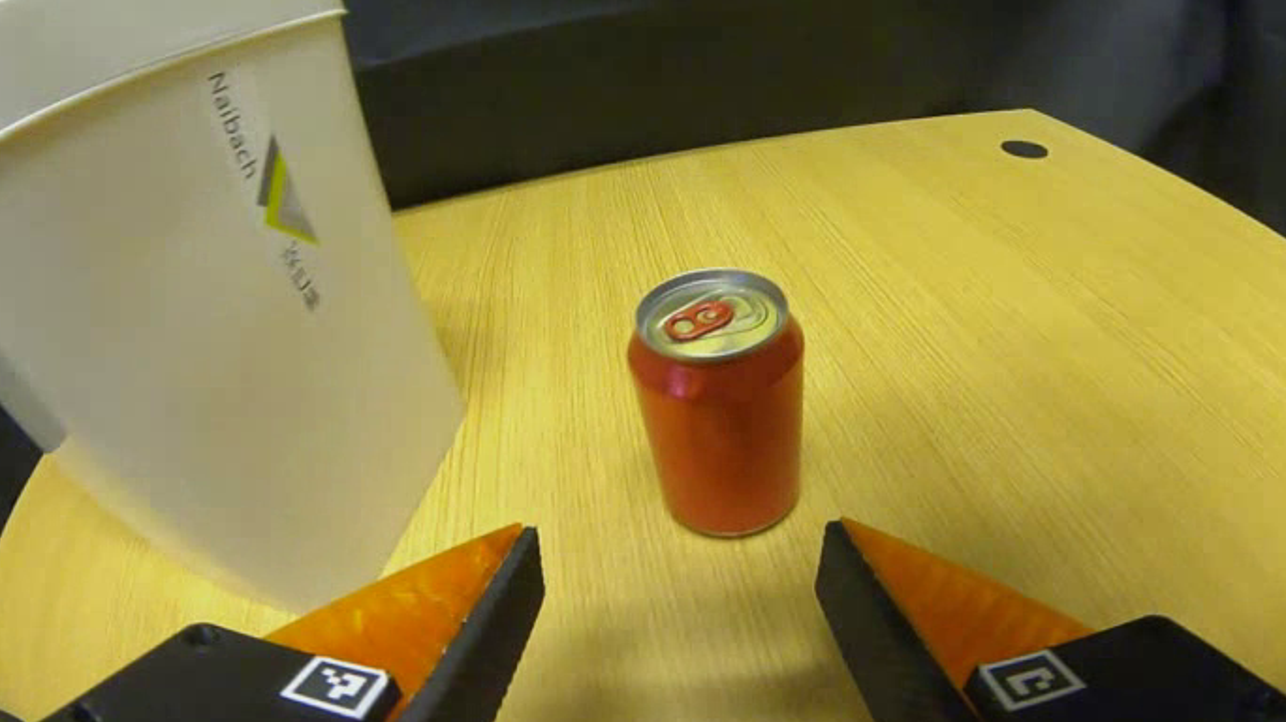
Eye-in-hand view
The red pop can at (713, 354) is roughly 2 in across.
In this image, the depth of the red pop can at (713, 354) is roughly 7 in.
